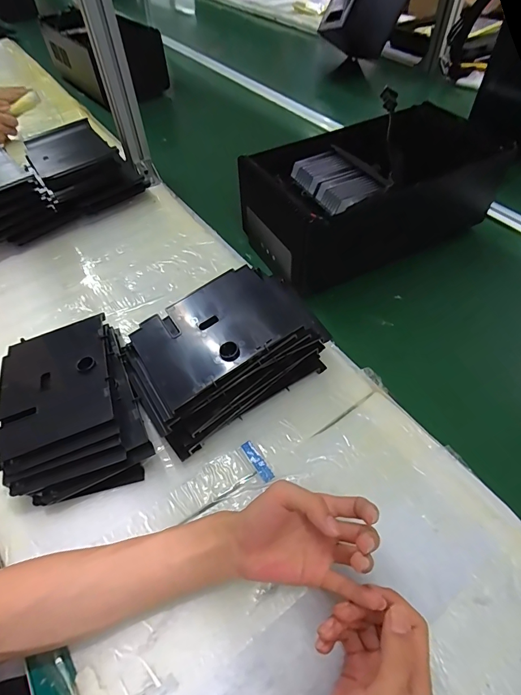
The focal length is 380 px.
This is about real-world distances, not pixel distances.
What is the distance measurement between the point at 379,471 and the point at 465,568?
10.7 centimetres

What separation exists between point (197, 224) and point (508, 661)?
657mm

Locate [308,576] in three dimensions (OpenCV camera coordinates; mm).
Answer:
(40, 189, 313)

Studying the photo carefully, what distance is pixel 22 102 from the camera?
2.928 ft

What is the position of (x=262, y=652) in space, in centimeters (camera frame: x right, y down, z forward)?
(0.1, 25.5, 31.6)

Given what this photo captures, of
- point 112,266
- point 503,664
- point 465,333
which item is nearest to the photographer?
point 503,664

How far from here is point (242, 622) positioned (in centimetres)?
32.9

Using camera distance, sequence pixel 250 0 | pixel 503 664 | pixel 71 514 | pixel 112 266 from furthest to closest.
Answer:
pixel 250 0 → pixel 112 266 → pixel 71 514 → pixel 503 664

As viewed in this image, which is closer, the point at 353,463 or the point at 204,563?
the point at 204,563

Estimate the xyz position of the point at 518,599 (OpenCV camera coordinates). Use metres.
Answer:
(0.221, 0.216, 0.326)

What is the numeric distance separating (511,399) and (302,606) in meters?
0.552

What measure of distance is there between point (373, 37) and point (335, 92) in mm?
226

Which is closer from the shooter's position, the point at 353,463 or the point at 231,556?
the point at 231,556

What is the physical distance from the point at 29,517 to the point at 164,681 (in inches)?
8.12

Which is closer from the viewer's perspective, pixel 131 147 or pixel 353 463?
pixel 353 463

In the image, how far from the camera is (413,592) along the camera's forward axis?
0.333 m

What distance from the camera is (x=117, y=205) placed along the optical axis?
0.707m

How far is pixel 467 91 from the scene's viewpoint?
1070 mm

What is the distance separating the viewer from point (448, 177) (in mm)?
519

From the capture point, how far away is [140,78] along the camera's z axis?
1.017 m

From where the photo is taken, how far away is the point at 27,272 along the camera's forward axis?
2.024 ft

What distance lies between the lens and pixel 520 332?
678mm

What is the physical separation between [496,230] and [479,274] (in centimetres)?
7.4
